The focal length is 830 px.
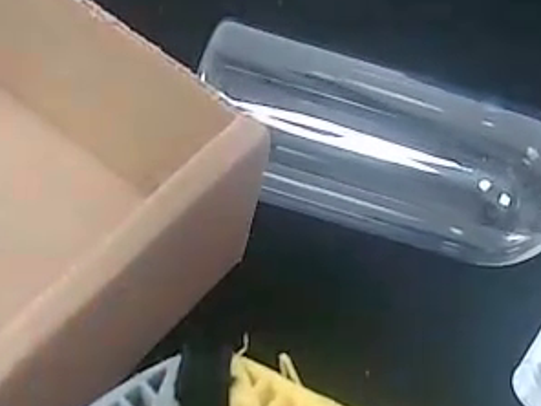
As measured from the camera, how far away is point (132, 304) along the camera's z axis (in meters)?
0.17

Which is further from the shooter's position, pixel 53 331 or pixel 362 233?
pixel 362 233

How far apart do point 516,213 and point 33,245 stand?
0.440 ft

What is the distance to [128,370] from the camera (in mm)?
196

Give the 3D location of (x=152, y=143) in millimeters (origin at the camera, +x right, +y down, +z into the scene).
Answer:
(-30, -15, 211)

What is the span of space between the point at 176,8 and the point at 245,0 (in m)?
0.02

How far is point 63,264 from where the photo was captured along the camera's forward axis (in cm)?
21.7

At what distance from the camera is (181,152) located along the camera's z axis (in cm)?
20.4

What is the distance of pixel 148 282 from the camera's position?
0.17 meters

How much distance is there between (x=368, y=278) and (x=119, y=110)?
7.9 centimetres

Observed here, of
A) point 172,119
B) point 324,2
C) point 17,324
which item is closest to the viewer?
point 17,324

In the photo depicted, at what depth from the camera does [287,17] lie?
0.28 metres

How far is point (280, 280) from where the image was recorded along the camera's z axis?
22.0 cm

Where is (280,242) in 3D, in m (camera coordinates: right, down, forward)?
(0.003, 0.011, 0.228)

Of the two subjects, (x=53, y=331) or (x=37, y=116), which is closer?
(x=53, y=331)

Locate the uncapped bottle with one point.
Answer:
(397,161)

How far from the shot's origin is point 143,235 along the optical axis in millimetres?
158

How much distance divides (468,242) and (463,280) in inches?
0.51
